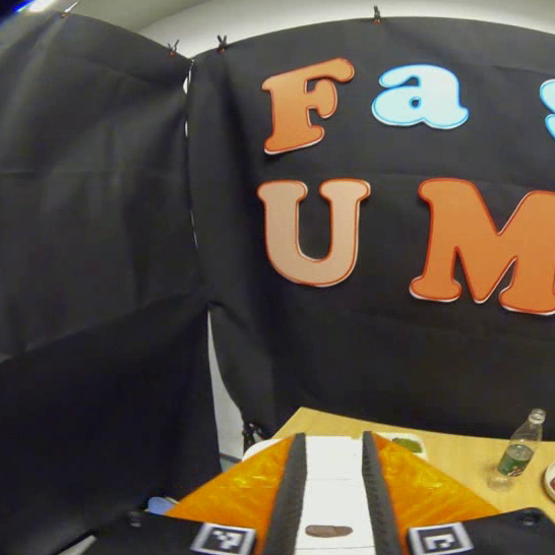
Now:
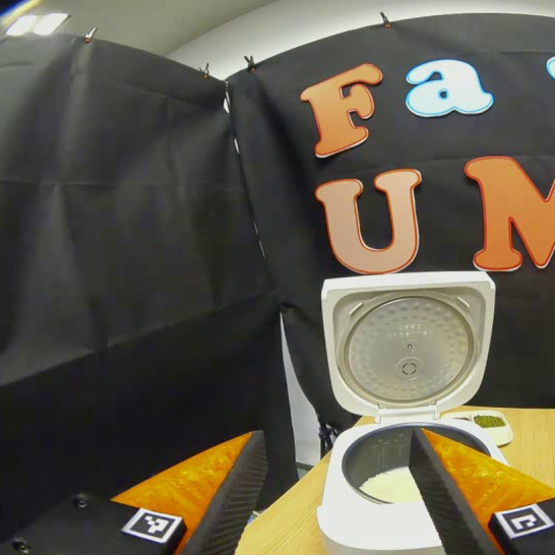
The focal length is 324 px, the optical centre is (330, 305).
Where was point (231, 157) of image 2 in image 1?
[177, 141]
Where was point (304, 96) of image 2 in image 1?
[266, 85]
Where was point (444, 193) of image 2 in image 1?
[392, 211]
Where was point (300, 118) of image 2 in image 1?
[256, 108]
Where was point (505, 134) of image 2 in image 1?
[472, 156]
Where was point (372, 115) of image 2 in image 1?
[332, 115]
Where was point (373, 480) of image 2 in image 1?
hidden
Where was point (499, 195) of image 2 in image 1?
[450, 221]
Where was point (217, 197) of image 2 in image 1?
[154, 186]
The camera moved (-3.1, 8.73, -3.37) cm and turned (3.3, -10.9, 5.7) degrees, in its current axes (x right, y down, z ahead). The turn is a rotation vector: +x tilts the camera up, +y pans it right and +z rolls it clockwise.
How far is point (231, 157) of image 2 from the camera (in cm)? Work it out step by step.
In image 1: (177, 141)
Lens distortion: too large to triangulate
Depth by eye: about 105.6 cm
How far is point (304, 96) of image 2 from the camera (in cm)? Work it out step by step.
In image 1: (266, 85)
Lens distortion: too large to triangulate
Depth by eye: about 90.8 cm
